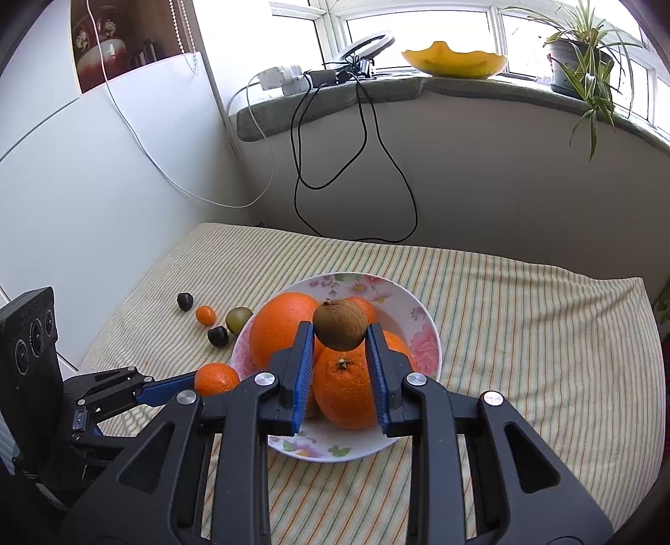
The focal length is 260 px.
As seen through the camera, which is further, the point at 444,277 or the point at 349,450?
the point at 444,277

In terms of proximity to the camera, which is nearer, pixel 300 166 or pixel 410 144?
pixel 410 144

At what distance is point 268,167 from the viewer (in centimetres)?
55.1

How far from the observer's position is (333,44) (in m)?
0.831

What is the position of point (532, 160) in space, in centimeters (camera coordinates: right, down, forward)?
(31.9, -17.0, 30.2)

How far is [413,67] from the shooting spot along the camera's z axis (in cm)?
35.1

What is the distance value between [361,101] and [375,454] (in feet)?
1.521

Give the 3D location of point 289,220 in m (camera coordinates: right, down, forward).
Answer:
(-0.120, -0.114, 0.642)

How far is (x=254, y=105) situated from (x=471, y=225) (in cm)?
51.7

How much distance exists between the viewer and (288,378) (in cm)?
7.8

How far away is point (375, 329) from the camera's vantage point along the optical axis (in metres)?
0.109

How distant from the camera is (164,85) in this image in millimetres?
346

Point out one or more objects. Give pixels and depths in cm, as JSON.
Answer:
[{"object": "oranges", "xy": [344, 390], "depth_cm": 14.1}, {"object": "brown kiwi", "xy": [340, 324], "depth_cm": 11.1}, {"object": "plate", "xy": [423, 331], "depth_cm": 19.5}]

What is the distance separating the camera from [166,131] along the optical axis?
394mm

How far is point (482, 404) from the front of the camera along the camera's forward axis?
6.1cm

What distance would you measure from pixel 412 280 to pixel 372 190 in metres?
0.270

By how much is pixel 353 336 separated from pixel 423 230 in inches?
17.23

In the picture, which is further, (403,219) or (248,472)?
(403,219)
